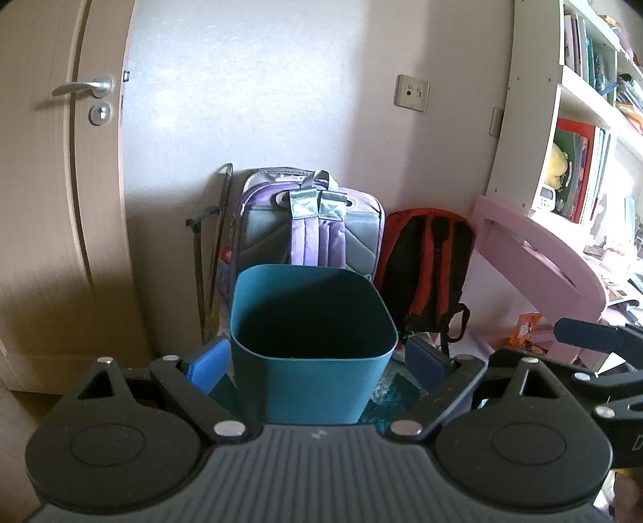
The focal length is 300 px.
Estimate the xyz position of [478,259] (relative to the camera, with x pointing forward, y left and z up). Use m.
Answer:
(0.873, -0.517, 0.029)

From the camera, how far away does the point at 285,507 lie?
39 millimetres

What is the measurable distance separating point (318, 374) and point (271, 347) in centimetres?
26.4

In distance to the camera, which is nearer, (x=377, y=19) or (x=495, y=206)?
(x=377, y=19)

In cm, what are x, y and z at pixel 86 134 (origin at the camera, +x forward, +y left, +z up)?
(46.6, 51.2, 29.4)

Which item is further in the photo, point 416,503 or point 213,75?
point 213,75

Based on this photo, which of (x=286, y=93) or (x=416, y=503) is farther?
(x=286, y=93)

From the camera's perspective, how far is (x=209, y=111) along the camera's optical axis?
1.984ft

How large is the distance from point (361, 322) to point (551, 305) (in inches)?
16.39

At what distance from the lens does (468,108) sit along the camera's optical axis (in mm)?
641

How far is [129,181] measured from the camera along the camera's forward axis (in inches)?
25.51

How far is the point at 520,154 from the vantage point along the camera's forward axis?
0.593 metres

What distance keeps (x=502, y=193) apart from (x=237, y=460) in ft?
2.773

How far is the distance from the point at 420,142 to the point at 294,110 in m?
0.322

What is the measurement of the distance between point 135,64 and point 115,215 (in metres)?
0.384

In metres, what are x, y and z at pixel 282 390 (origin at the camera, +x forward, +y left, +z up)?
(0.345, 0.043, -0.149)

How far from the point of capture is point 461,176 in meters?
0.732

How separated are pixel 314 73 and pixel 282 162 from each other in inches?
9.16

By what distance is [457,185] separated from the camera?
0.744 m

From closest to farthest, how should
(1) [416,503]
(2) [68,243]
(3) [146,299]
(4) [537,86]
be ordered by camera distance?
(1) [416,503] → (4) [537,86] → (2) [68,243] → (3) [146,299]

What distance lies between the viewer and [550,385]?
0.071m

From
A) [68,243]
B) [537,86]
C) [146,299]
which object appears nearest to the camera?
[537,86]

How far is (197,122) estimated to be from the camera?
0.612 metres
